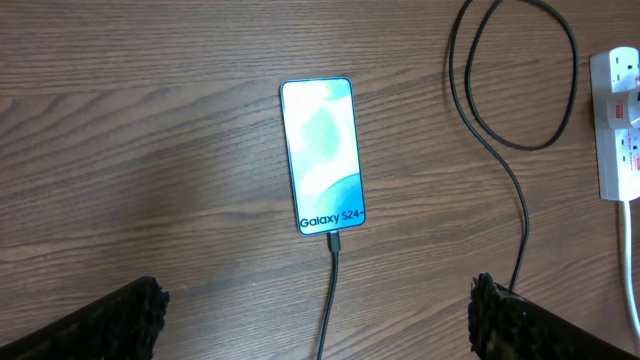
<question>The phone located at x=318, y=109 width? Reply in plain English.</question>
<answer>Width-wise, the phone located at x=318, y=109 comes in at 7.3 centimetres.</answer>
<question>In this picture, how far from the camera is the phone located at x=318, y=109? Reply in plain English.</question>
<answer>Looking through the camera, the phone located at x=318, y=109 is about 33.2 centimetres away.</answer>
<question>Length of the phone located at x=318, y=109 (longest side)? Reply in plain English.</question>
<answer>A ruler laid along the phone located at x=318, y=109 would read about 15.7 centimetres.</answer>
